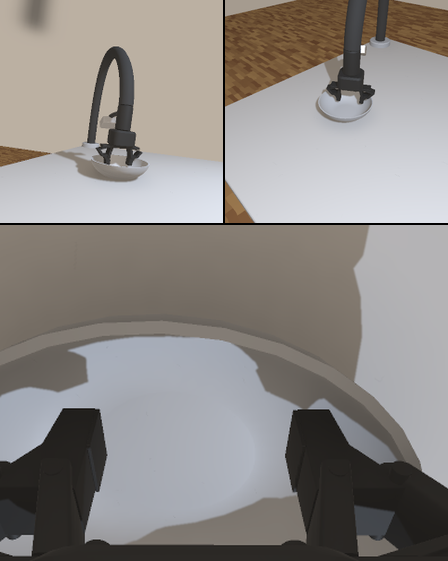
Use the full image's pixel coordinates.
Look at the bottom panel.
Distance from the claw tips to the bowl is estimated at 26 millimeters.
